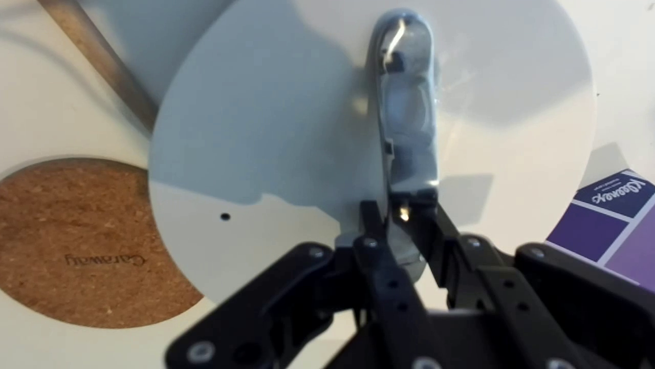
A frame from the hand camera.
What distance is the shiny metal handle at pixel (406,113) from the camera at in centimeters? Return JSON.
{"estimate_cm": 14.2}

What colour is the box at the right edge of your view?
The box is purple.

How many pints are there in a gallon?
Eight pints

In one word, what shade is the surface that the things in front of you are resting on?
White

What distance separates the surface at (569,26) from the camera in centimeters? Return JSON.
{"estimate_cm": 14.5}

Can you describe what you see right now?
My black gripper is at the shiny metal handle of a round, pale lid, with a round cork piece to the left and a purple box to the right.

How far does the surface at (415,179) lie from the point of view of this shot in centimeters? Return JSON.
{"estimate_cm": 14.8}

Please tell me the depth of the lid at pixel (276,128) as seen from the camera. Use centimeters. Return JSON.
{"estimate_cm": 15.2}

